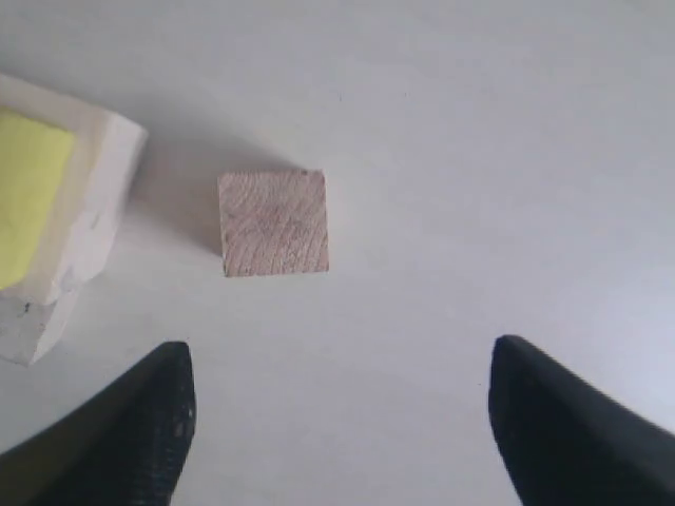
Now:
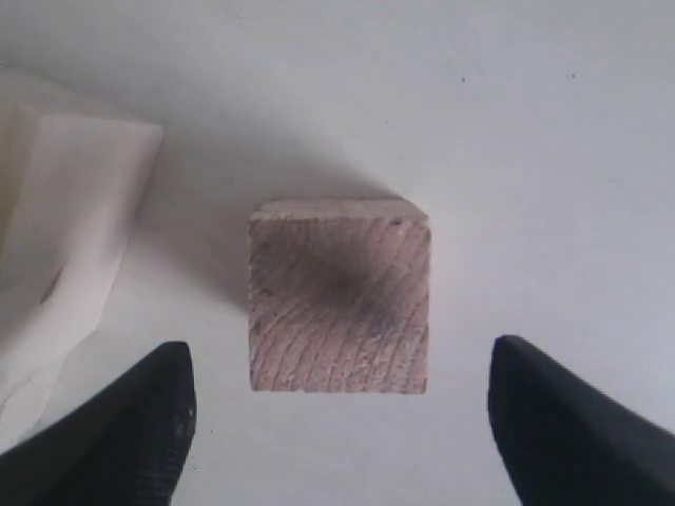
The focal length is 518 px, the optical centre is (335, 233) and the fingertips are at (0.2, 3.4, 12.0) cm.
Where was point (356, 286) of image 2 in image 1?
[284, 210]
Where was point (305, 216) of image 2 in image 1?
[251, 171]
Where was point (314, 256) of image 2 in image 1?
[258, 193]
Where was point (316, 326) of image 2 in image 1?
[262, 235]
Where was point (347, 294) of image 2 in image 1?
[279, 215]
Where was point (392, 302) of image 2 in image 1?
[306, 218]
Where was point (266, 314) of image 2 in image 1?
[231, 229]
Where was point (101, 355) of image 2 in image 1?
[107, 292]
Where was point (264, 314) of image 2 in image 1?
[230, 229]
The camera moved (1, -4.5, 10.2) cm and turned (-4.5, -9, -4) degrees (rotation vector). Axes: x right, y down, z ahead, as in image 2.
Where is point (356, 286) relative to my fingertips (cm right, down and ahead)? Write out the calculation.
In image 1: (284, 210)
Lens distortion: small
With the camera's turn undone = (284, 210) rotated by (4.5, 9, 4) degrees = (369, 168)
Shift in y = 168 - 286 = -118 px
Pixels from centre = 168 - 233 = -65 px
Depth = (focal length × move down - pixels from centre × move ahead) / shift = (518 × (-4.5) - (-65) × 10.2) / (-118) = (-2331 - (-663)) / (-118) = -1668 / (-118) = 14.1 cm
Right of the camera = (x - centre x) × depth / focal length = (356 - 335) × 14.1 / 518 = 0.6 cm
Down from the camera = (y - centre y) × depth / focal length = (286 - 233) × 14.1 / 518 = 1.4 cm
Offset = (right, down, depth) - fingertips = (0.6, 1.4, 14.1) - (0.2, 3.4, 12.0) = (0.4, -2.0, 2.1) cm
Between the fingers? no
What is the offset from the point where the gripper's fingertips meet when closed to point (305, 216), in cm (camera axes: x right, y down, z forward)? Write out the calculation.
In image 1: (251, 171)
Lens distortion: small
With the camera's turn undone = (251, 171) rotated by (4.5, 9, 4) degrees = (338, 127)
Shift in y = 127 - 216 = -89 px
Pixels from centre = 127 - 233 = -106 px
Depth = (focal length × move down - pixels from centre × move ahead) / shift = (518 × (-4.5) - (-106) × 10.2) / (-89) = (-2331 - (-1081.2)) / (-89) = -1249.8 / (-89) = 14.0 cm
Right of the camera = (x - centre x) × depth / focal length = (305 - 335) × 14.0 / 518 = -0.8 cm
Down from the camera = (y - centre y) × depth / focal length = (216 - 233) × 14.0 / 518 = -0.5 cm
Offset = (right, down, depth) - fingertips = (-0.8, -0.5, 14.0) - (0.2, 3.4, 12.0) = (-1.0, -3.9, 2.0) cm
Between the fingers? no
